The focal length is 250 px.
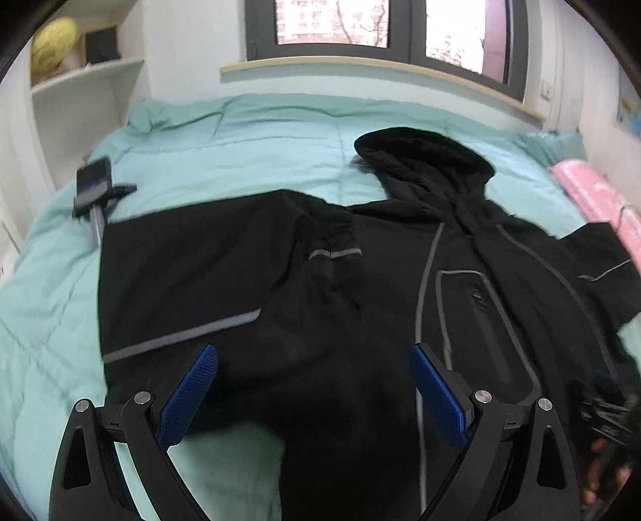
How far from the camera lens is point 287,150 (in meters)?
0.475

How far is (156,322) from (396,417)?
7.37 inches

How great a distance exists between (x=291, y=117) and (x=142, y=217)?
2.044ft

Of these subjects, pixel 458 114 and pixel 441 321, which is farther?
pixel 458 114

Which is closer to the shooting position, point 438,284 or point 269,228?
point 269,228

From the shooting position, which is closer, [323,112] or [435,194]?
[435,194]

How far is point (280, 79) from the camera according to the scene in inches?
25.54

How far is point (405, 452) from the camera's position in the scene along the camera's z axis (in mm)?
124

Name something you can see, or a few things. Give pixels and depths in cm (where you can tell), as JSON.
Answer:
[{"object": "teal-quilted bed", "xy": [240, 160], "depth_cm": 44.8}, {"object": "small stand", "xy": [94, 186]}, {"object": "cuff", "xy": [333, 245], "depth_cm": 17.7}, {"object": "pink pillow", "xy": [601, 200]}, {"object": "black hooded jacket", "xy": [401, 289], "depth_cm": 22.6}]

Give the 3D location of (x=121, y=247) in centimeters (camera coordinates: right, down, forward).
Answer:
(-17.1, -2.3, 16.9)

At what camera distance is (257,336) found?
5.90 inches

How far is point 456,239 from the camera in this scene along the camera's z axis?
287 mm

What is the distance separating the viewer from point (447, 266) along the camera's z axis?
254 mm

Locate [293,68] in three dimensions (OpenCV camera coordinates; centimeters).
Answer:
(-7.3, -68.9, 62.2)

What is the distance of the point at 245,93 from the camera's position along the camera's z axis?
67.0 cm

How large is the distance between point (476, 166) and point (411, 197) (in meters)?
0.217

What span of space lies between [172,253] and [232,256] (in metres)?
0.052

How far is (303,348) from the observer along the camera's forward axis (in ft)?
0.473
